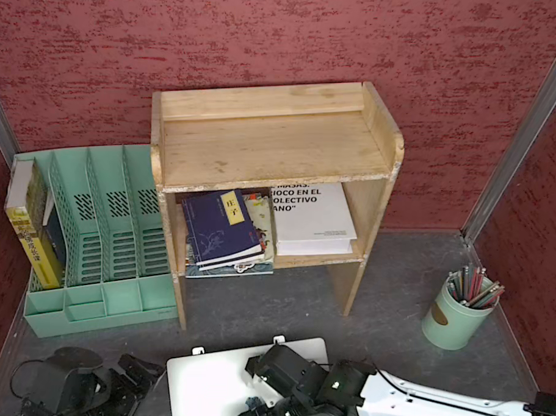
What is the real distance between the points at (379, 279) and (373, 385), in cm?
62.3
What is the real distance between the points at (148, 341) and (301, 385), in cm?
50.4
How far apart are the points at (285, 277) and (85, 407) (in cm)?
70.6
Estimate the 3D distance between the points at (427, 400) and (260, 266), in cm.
42.8
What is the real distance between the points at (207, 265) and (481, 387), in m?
0.648
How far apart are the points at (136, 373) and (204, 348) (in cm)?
25.2
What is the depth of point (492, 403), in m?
0.482
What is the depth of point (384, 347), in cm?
101.3
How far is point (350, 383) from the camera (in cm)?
57.9
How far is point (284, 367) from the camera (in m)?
0.620
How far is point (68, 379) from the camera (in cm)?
47.5
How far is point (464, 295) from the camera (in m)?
0.958
